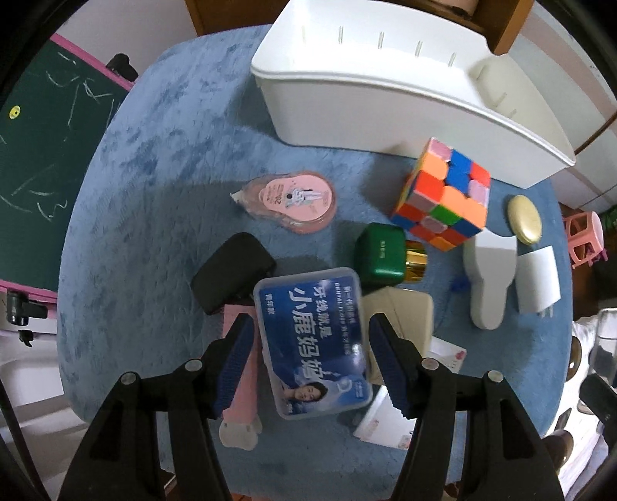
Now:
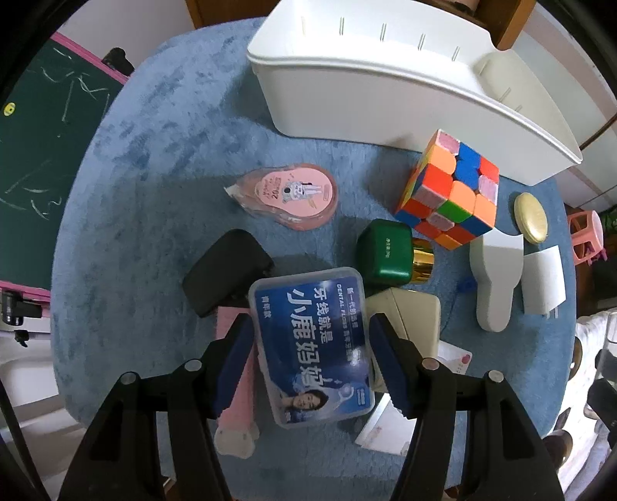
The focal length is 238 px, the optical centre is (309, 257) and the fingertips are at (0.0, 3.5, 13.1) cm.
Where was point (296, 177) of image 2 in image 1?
[298, 184]
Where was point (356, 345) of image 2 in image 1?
[353, 340]
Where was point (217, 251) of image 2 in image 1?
[224, 253]
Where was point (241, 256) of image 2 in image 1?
[246, 257]
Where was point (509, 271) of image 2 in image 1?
[502, 270]
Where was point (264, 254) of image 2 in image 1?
[267, 256]
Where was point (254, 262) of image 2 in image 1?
[258, 263]
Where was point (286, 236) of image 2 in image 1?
[289, 239]
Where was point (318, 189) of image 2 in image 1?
[318, 195]
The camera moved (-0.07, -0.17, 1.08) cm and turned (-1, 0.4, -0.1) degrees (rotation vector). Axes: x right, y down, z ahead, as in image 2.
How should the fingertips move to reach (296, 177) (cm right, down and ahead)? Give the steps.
Same point in image 1: (298, 184)
Lens distortion: small
With the camera's turn undone = (298, 184) rotated by (1, -0.4, 0.1) degrees = (296, 179)
Parallax in y = 179 - 177 = 2 px, too small to triangulate
Depth ≈ 15.3 cm
Right of the camera ≈ -0.9 cm
Down from the camera ≈ -5.3 cm
From the fingertips = (right, down, depth) - fingertips = (-0.9, -5.3, 15.3) - (0.0, 3.5, 13.1) = (-0.9, -8.8, 2.2) cm
Between the fingers? no
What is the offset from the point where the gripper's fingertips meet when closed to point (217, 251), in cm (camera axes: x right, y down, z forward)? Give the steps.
Same point in image 1: (224, 253)
Lens distortion: small
With the camera's turn undone = (224, 253) rotated by (1, -0.4, 0.1) degrees = (222, 249)
Parallax in x = 222 - 217 = 5 px, too small to triangulate
Depth ≈ 13.7 cm
Right of the camera ≈ -5.6 cm
Down from the camera ≈ -0.3 cm
From the fingertips = (right, down, depth) - fingertips = (-5.6, -0.3, 13.7) - (0.0, 3.5, 13.1) = (-5.6, -3.8, 0.6) cm
Between the fingers? no
